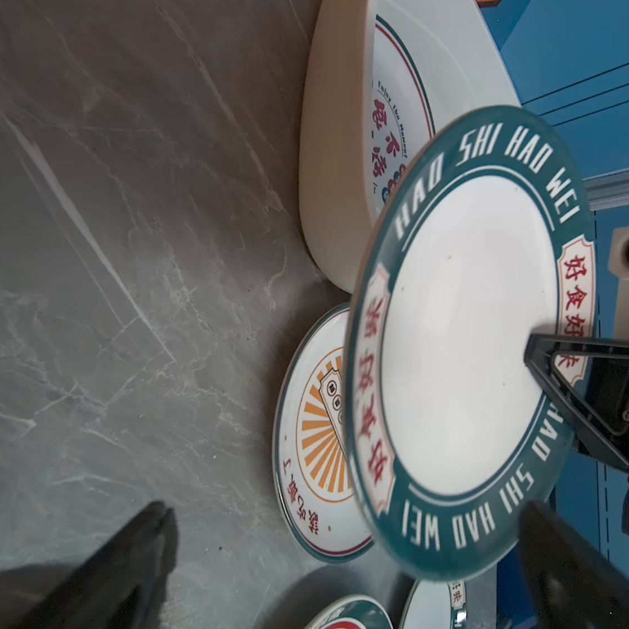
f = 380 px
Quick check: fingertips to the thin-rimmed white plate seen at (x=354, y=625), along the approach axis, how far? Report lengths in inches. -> 4.6
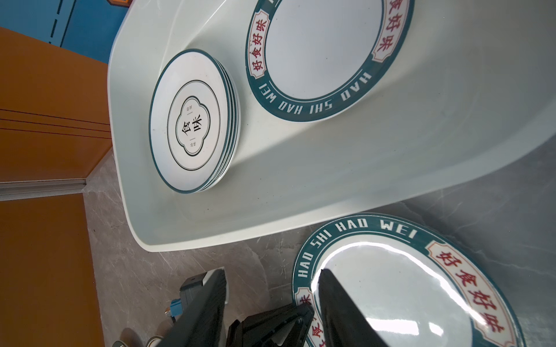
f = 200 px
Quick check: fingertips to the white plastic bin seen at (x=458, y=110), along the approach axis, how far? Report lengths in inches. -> 3.9
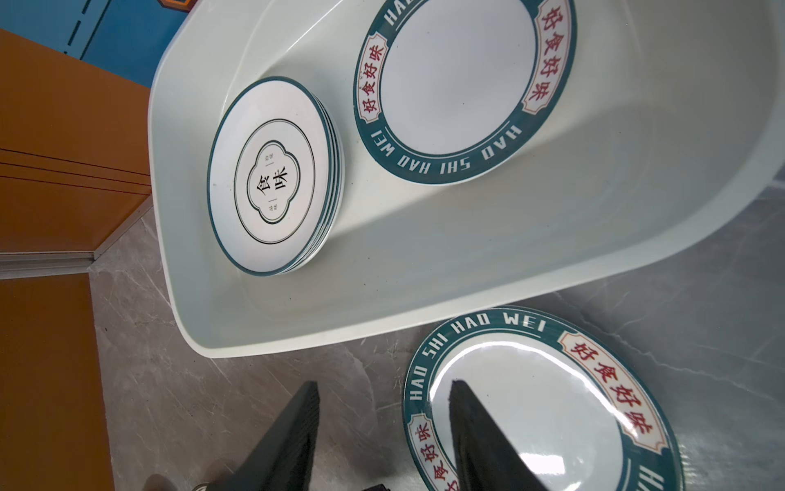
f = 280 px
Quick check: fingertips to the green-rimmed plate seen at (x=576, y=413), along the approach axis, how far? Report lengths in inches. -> 2.4
